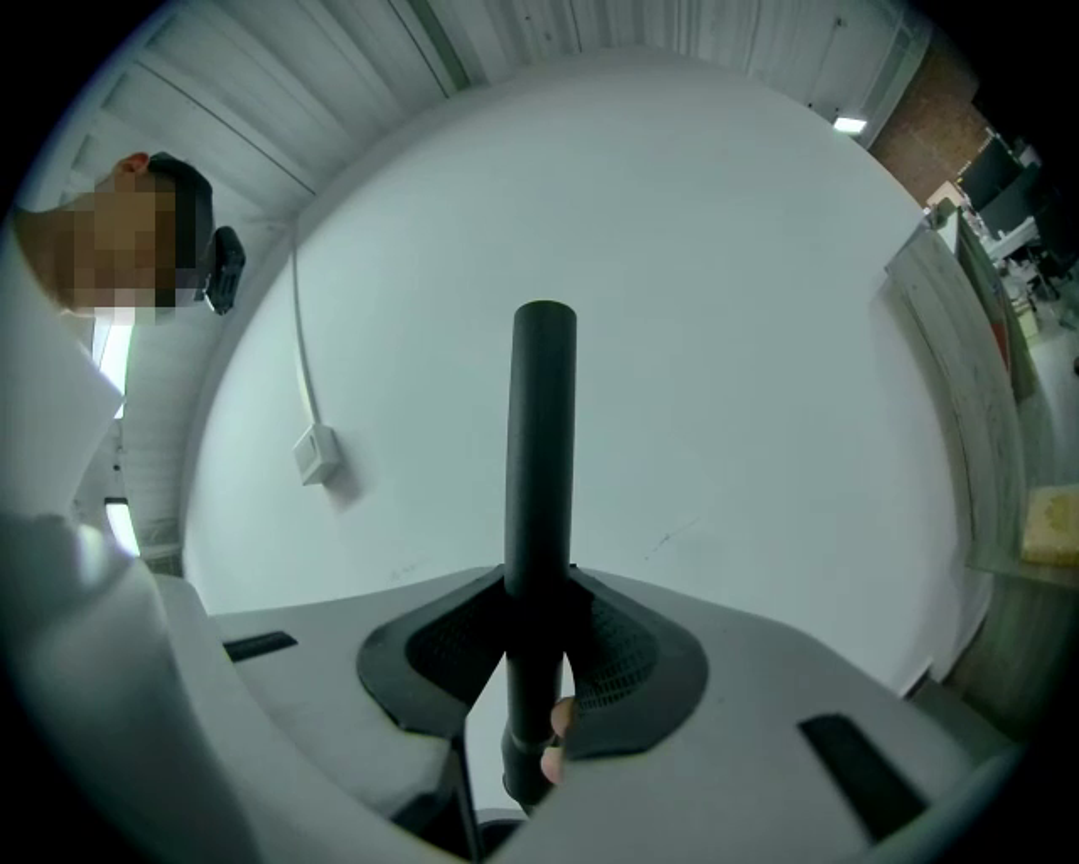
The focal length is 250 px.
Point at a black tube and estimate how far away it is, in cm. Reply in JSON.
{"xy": [545, 328], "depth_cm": 8.1}
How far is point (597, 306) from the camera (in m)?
0.322
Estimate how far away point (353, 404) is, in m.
0.403
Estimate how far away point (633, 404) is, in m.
0.303
